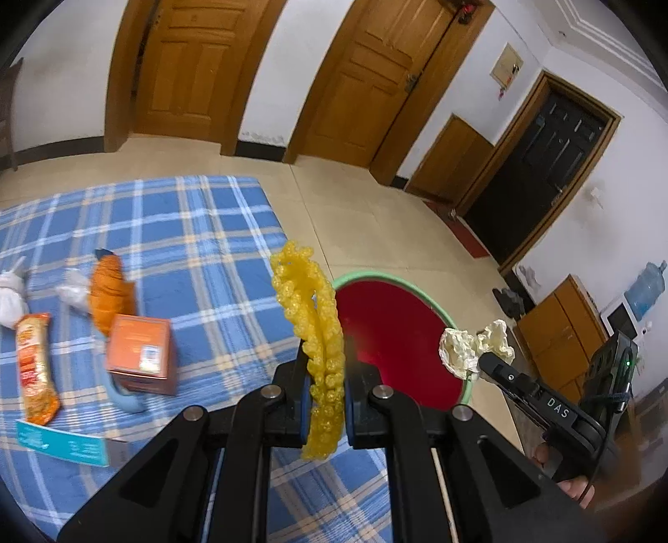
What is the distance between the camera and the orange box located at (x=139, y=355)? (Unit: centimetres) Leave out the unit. 12.3
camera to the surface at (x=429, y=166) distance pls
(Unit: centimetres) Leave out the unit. 207.1
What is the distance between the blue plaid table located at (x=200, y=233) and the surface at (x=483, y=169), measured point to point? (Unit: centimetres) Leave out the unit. 273.5
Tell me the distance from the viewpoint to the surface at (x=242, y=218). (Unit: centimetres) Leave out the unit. 32.1
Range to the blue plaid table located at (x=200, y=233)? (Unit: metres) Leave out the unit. 0.274
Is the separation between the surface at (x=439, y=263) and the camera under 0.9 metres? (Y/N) N
